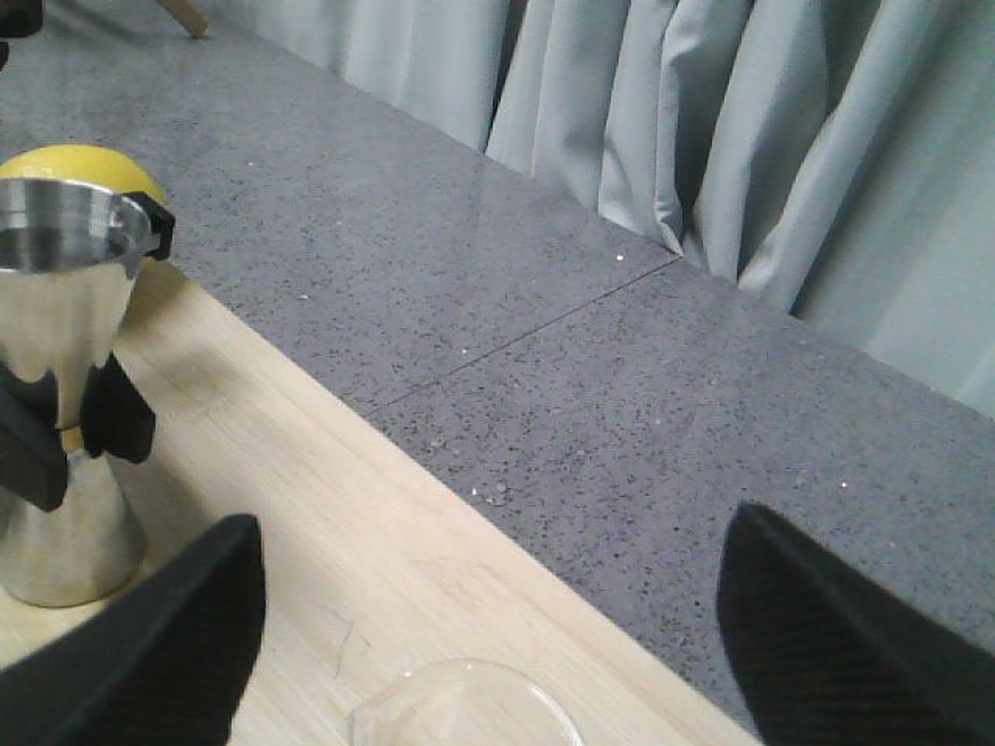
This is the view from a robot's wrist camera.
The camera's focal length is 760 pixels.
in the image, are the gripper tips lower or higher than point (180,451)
lower
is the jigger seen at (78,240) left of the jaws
yes
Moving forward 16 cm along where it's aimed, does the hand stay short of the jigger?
no
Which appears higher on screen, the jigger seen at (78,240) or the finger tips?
the jigger seen at (78,240)
